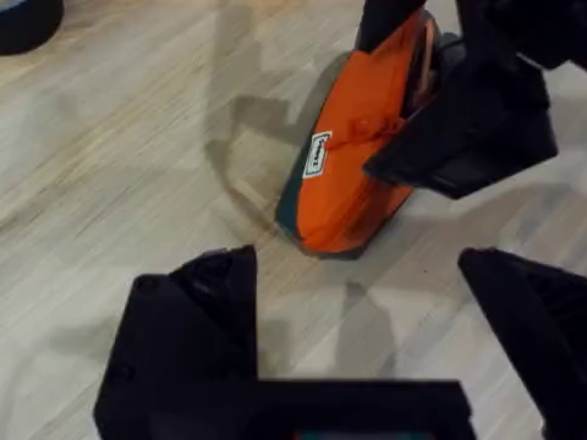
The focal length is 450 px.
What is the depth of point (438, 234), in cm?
38.1
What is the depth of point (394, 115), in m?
0.291
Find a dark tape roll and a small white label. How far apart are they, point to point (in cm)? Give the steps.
Dark tape roll: at (5, 26), depth ≈ 33.8 cm
Small white label: at (317, 154), depth ≈ 33.6 cm
Gap in the image plane ≈ 25.6 cm
Depth gap = 33.8 - 33.6 = 0.2 cm
Distance = sqrt(gap in the image plane^2 + depth gap^2) = sqrt(25.6^2 + 0.2^2) = 25.6 cm
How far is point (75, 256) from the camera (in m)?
0.331
